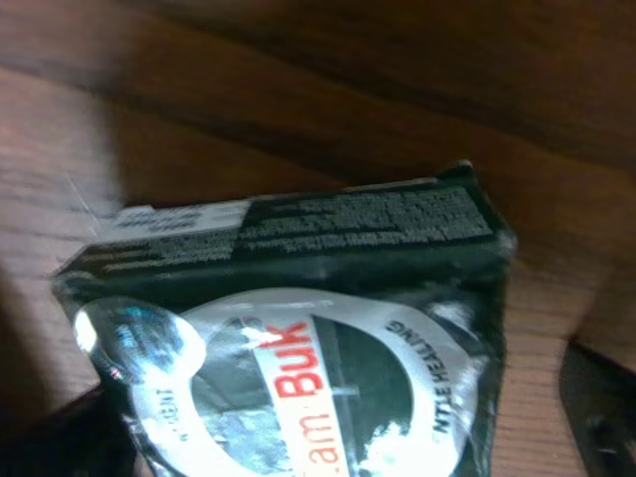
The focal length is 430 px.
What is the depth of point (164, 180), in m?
0.07
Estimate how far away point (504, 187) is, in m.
0.07
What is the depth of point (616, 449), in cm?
6.9
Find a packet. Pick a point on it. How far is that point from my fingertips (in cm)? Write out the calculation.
Where the fingertips would meet: pixel (335, 394), depth: about 9.5 cm
Packet: pixel (285, 317), depth: about 5.6 cm
Forward = object depth - fingertip depth = 5.6 - 9.5 = -3.9 cm
Right of the fingertips: about -0.7 cm
Down from the fingertips: about -2.4 cm
Total distance = sqrt(forward^2 + right^2 + down^2) = sqrt((-3.9)^2 + (-0.7)^2 + (-2.4)^2) = 4.6 cm
